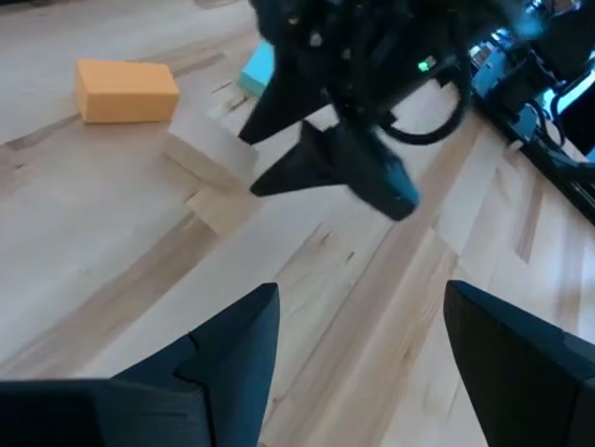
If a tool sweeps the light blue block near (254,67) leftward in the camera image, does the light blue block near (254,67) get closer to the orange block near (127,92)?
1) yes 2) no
1
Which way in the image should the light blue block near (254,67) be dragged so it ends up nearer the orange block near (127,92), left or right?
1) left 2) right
1
